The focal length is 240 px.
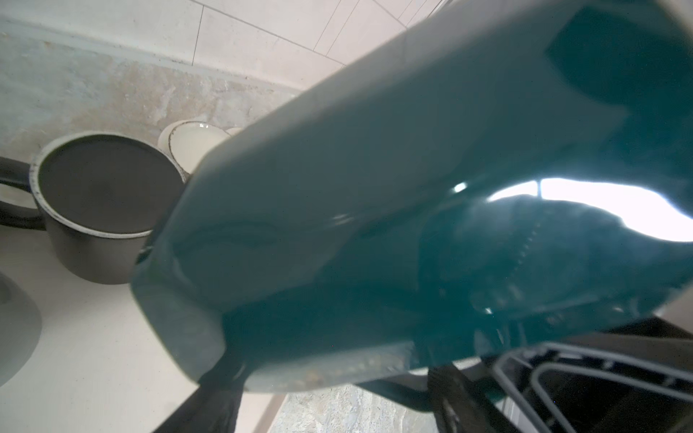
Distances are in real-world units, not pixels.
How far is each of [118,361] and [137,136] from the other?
226 millimetres

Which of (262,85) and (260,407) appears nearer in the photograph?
(260,407)

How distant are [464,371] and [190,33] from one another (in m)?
0.503

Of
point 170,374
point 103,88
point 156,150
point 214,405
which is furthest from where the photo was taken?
point 103,88

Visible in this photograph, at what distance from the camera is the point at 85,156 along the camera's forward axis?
15.9 centimetres

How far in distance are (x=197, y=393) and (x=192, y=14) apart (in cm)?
46.0

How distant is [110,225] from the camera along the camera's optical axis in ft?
0.499

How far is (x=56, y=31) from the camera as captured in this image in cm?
28.7

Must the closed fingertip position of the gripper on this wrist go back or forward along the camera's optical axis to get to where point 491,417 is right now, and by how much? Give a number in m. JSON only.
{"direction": "back", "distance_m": 0.031}

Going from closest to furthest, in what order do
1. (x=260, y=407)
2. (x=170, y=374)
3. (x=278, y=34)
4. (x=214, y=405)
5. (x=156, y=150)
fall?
(x=214, y=405), (x=156, y=150), (x=170, y=374), (x=260, y=407), (x=278, y=34)

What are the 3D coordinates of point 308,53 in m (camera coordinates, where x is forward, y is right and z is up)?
(0.491, -0.053, 0.337)

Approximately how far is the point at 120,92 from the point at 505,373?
431mm

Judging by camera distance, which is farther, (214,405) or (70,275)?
(70,275)

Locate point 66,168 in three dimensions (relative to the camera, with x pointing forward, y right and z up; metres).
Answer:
(0.150, -0.167, 0.037)

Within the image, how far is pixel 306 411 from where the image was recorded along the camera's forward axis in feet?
0.900

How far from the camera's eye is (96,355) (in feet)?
0.627

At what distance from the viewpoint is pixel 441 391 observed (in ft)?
0.271

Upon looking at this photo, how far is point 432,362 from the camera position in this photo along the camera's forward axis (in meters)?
0.070

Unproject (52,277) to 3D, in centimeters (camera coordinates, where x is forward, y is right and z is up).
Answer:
(19.3, -22.6, -3.4)

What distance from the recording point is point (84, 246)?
0.155m

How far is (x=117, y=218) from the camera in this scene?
156mm

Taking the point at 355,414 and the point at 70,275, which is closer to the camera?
the point at 70,275

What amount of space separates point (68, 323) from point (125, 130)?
0.650 feet

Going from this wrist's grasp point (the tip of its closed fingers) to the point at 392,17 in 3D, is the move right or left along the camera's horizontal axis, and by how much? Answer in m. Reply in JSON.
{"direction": "right", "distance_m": 0.124}

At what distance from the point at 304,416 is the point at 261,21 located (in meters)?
0.537

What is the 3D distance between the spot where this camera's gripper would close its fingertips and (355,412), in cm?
27.5

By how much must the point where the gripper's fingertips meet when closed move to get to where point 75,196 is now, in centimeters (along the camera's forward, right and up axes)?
(5.4, -15.8, 7.1)
